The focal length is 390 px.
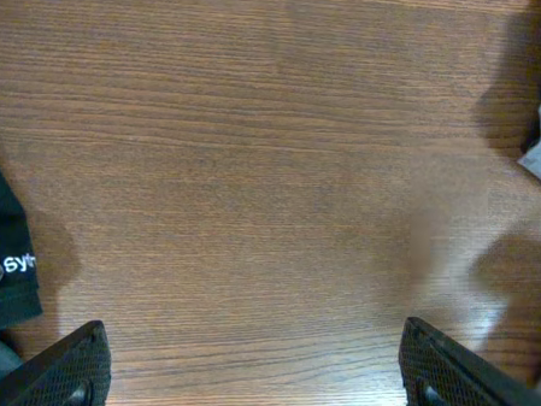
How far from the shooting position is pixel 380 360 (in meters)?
0.295

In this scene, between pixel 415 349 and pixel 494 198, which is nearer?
pixel 415 349

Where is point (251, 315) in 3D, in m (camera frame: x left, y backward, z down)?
(0.014, -0.278, 0.080)

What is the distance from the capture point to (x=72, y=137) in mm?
252

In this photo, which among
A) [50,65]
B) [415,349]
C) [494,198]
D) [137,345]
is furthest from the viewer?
[494,198]

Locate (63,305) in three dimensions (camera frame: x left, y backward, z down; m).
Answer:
(0.140, -0.258, 0.069)

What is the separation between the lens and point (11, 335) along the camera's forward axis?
0.254 m

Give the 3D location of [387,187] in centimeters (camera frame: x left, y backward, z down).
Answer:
(-8.4, -28.6, -1.1)

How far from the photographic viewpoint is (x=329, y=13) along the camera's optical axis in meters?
0.271

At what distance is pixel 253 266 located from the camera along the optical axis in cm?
27.6

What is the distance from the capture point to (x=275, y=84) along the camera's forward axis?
0.883 ft

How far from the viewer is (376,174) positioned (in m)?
0.284

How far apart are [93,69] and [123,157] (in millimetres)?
60

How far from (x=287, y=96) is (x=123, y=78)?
0.110 m

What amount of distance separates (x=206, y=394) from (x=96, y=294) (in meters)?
0.105

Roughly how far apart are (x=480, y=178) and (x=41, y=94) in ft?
1.030

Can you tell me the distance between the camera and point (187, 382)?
0.274 metres

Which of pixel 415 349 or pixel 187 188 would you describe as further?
pixel 187 188

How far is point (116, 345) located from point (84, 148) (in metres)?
0.135

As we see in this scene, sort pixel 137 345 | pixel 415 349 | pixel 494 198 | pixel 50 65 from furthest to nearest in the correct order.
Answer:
pixel 494 198, pixel 137 345, pixel 50 65, pixel 415 349

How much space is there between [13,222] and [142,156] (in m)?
0.091

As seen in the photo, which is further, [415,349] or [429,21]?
[429,21]

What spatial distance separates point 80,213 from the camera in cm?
25.6
